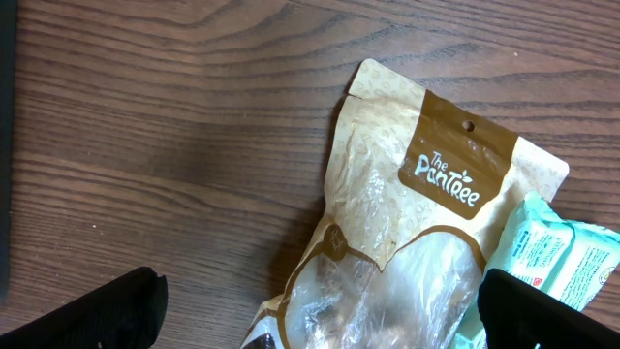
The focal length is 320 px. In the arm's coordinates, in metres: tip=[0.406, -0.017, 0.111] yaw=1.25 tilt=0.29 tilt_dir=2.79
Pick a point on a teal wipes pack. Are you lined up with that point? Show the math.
Teal wipes pack: pixel (556, 252)
Spot straight below the gripper: (308, 196)
Gap right in the picture ≈ 0.144 m
Gap up in the picture ≈ -0.023 m
Picture right, in the arm's axes = (cos(yaw), sin(yaw)) = (cos(1.25), sin(1.25)) = (0.315, 0.949)
Picture up, in the arm's axes = (-sin(yaw), cos(yaw)) = (-0.949, 0.315)
Move = gap right · picture right + gap up · picture up = 0.144 · (0.315, 0.949) + (-0.023) · (-0.949, 0.315) = (0.067, 0.129) m
Target = tip + move = (0.406, -0.017) + (0.067, 0.129) = (0.473, 0.112) m
Distance to move = √(0.067² + 0.129²) = 0.145 m
Lined up (within 0.02 m)? 0.145 ≥ 0.02, so no
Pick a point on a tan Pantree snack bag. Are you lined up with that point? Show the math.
Tan Pantree snack bag: pixel (433, 173)
Spot straight below the gripper: (308, 196)
Gap right in the picture ≈ 0.073 m
Gap up in the picture ≈ 0.021 m
Picture right, in the arm's axes = (cos(yaw), sin(yaw)) = (cos(1.25), sin(1.25)) = (0.315, 0.949)
Picture up, in the arm's axes = (-sin(yaw), cos(yaw)) = (-0.949, 0.315)
Move = gap right · picture right + gap up · picture up = 0.073 · (0.315, 0.949) + 0.021 · (-0.949, 0.315) = (0.003, 0.076) m
Target = tip + move = (0.406, -0.017) + (0.003, 0.076) = (0.409, 0.059) m
Distance to move = √(0.003² + 0.076²) = 0.076 m
Lined up (within 0.02 m)? 0.076 ≥ 0.02, so no
